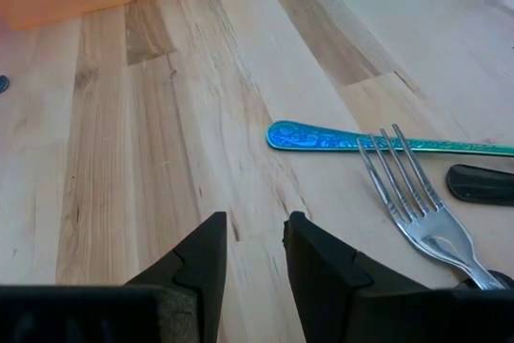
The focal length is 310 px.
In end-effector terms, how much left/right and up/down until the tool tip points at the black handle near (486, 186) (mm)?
right by 107 mm / up by 2 mm
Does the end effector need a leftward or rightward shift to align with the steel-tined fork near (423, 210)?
right
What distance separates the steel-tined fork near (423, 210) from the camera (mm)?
139 mm
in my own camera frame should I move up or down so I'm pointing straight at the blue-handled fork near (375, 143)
up
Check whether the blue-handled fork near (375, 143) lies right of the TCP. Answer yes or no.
yes
